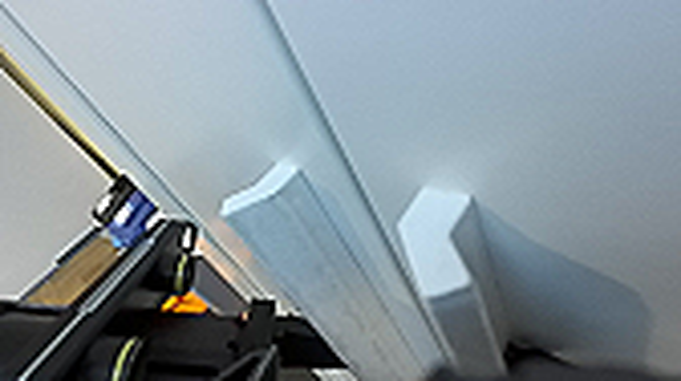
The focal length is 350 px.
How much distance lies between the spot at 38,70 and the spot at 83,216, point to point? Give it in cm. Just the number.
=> 181.0
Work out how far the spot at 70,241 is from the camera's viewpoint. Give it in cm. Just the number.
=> 176.5
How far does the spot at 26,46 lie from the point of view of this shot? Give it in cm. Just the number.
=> 29.0
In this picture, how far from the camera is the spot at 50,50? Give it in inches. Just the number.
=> 10.4
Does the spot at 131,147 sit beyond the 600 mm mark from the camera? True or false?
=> False.
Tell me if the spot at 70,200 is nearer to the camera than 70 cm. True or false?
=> False.
